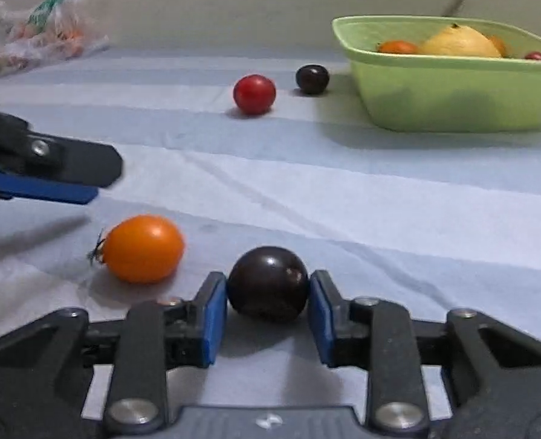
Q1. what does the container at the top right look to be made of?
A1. It looks like plastic.

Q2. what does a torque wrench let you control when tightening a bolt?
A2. how much torque is applied

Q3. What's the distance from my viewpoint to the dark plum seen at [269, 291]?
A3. Approximately 12.7 cm.

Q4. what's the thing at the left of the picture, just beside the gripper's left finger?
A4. a small orange tomato

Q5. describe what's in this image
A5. A black gripper with blue pads is closed around a small dark round fruit on a striped cloth, with small tomatoes nearby and a green container of produce behind.

